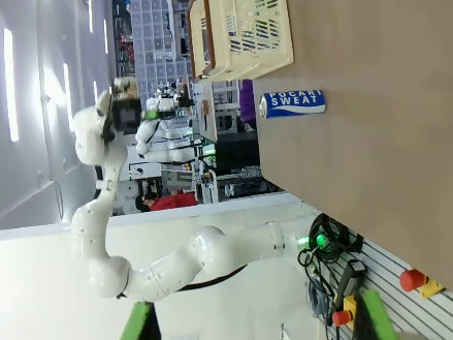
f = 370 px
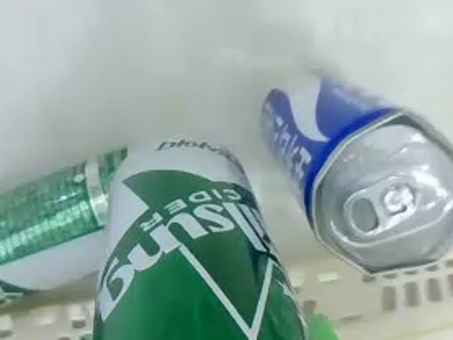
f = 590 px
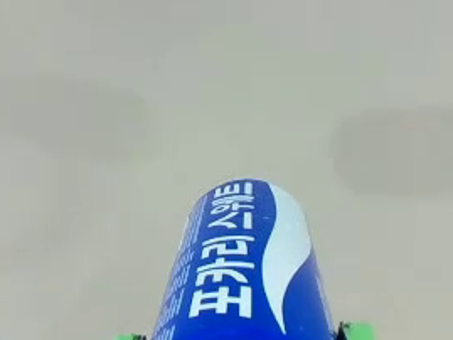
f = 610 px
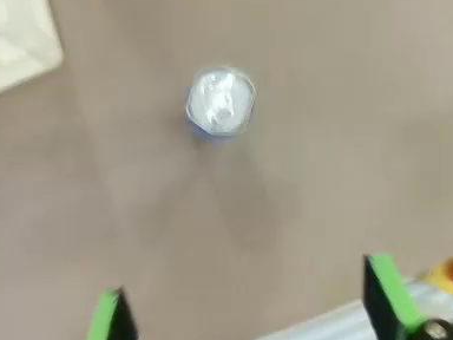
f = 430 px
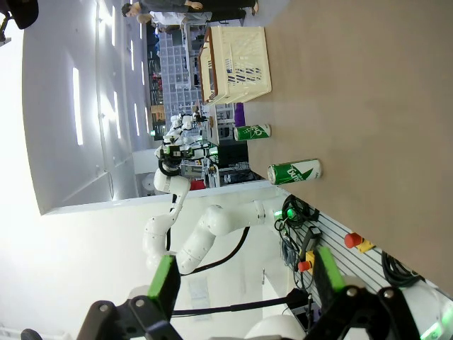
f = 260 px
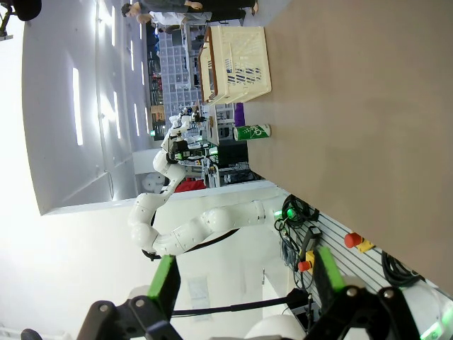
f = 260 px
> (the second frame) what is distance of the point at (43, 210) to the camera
approximately 0.26 metres
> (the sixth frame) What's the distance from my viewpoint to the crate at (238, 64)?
approximately 0.83 metres
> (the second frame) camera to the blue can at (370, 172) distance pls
approximately 0.18 metres
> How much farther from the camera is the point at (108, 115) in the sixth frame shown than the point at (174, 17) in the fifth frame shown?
0.84 metres
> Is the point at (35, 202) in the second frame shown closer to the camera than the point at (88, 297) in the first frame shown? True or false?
true
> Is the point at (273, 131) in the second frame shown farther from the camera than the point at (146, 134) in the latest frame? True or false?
false
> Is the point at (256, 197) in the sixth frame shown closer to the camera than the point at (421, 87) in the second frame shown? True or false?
false
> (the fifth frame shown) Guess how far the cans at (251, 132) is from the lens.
approximately 0.94 metres
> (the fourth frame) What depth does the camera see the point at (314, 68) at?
approximately 0.45 metres
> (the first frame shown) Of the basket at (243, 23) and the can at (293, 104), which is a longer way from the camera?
the basket
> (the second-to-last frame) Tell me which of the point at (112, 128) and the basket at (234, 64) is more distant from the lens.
the point at (112, 128)
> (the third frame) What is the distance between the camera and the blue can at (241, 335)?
approximately 0.13 metres
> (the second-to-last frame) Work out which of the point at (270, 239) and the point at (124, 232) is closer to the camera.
the point at (124, 232)
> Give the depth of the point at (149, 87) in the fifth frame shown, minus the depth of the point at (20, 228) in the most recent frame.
4.71 metres
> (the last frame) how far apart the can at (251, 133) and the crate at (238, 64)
approximately 0.26 metres
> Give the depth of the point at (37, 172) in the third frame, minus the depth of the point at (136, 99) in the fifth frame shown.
-5.57 metres
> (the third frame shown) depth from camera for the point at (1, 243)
approximately 0.49 metres
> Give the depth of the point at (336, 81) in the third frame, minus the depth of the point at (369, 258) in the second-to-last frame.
-0.25 metres
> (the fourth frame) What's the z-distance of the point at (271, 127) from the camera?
approximately 0.45 metres
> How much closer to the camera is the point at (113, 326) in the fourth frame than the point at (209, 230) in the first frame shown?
0.95 metres
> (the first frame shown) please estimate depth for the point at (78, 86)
approximately 5.02 metres
